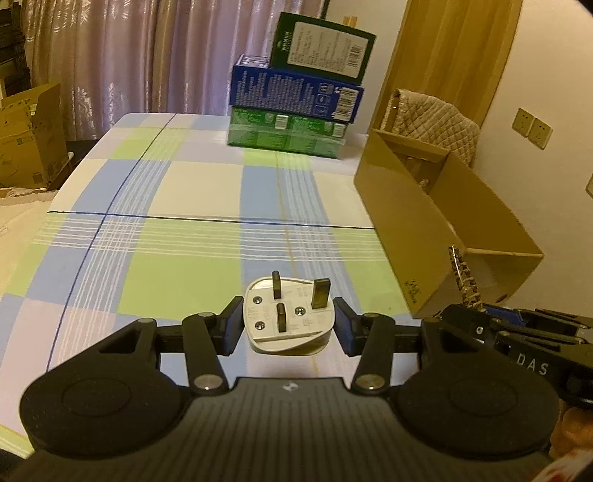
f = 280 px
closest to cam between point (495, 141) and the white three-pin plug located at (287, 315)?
white three-pin plug located at (287, 315)

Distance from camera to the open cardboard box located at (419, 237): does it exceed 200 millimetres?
Yes

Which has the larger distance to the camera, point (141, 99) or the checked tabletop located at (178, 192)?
point (141, 99)

